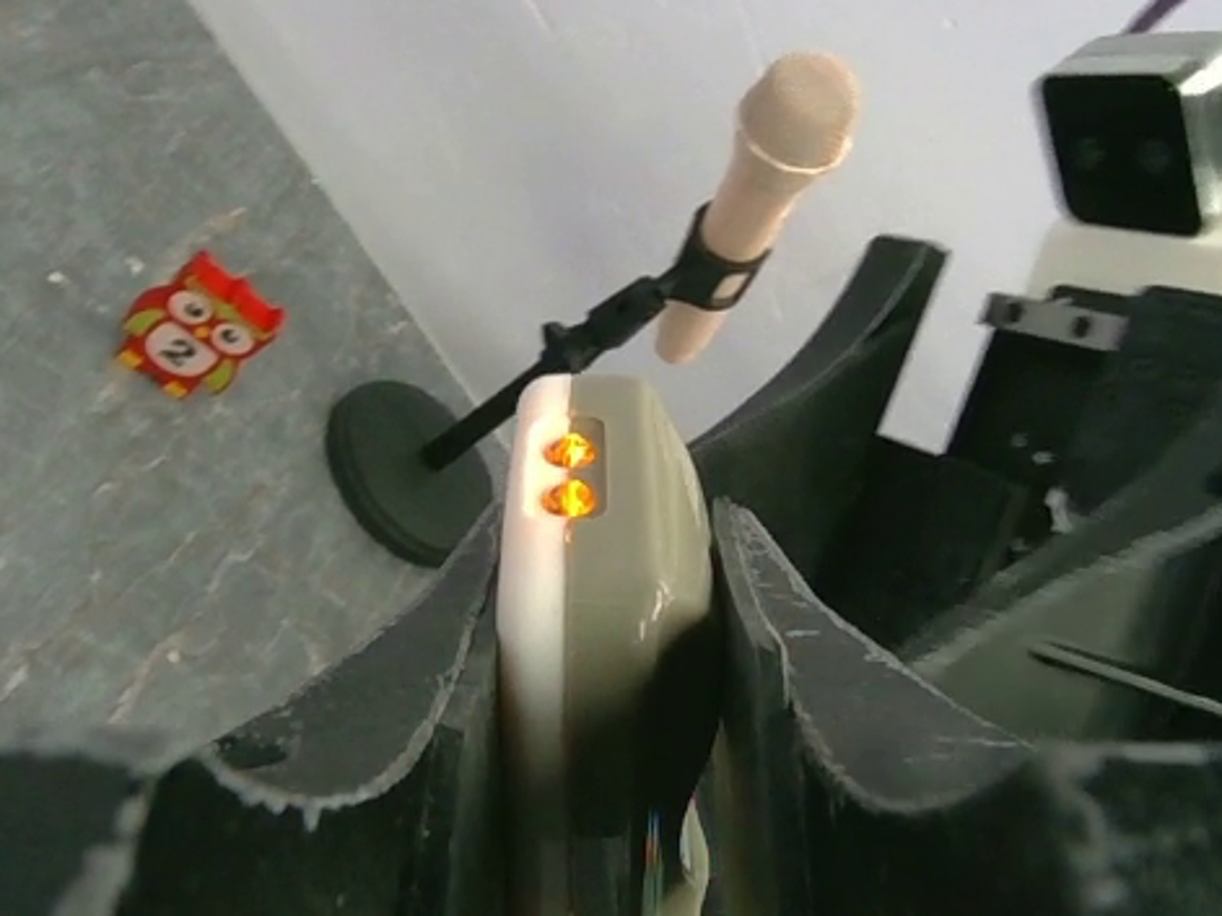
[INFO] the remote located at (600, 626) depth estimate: 10.5 centimeters
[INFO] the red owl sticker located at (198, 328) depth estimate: 50.5 centimeters
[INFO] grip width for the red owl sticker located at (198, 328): 5.2 centimeters
